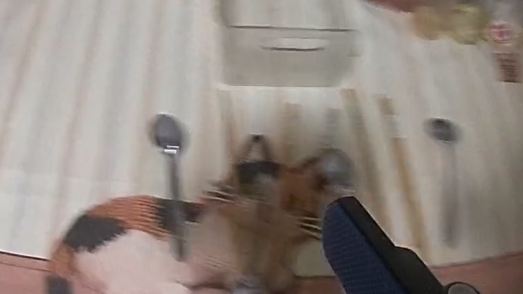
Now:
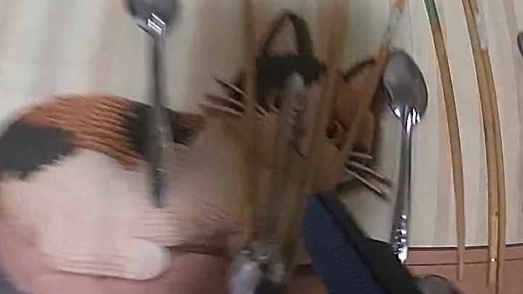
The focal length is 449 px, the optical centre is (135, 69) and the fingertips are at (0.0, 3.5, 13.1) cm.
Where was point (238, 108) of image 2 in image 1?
[227, 197]
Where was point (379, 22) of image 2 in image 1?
[318, 133]
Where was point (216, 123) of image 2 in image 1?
[213, 208]
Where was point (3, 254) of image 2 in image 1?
out of view
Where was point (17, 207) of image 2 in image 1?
[88, 269]
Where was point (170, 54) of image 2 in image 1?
[182, 168]
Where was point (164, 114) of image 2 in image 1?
[180, 205]
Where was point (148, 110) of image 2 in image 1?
[170, 203]
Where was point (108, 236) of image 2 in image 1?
[150, 282]
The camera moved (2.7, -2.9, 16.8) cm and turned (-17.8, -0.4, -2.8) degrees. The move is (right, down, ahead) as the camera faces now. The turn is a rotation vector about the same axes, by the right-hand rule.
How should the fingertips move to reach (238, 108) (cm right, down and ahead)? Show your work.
Match in image 1: (227, 197)
Lens distortion: too large to triangulate
Depth ≈ 27.8 cm
Right of the camera = (x − centre x) × depth / focal length = (238 − 135) × 27.8 / 449 = 6.4 cm
Down from the camera = (y − centre y) × depth / focal length = (108 − 69) × 27.8 / 449 = 2.4 cm
From the fingertips = (right, down, depth) − fingertips = (6.4, 2.4, 27.8) − (0.0, 3.5, 13.1) = (6.4, -1.1, 14.7) cm
If I closed now, would that point be between the fingertips? no
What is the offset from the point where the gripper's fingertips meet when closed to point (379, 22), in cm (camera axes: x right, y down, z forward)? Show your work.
Match in image 1: (318, 133)
Lens distortion: too large to triangulate
Depth ≈ 28.7 cm
Right of the camera ≈ 17.6 cm
Down from the camera ≈ -3.3 cm
From the fingertips = (right, down, depth) − fingertips = (17.6, -3.3, 28.7) − (0.0, 3.5, 13.1) = (17.6, -6.8, 15.6) cm
If I closed now, would that point be between the fingertips? no
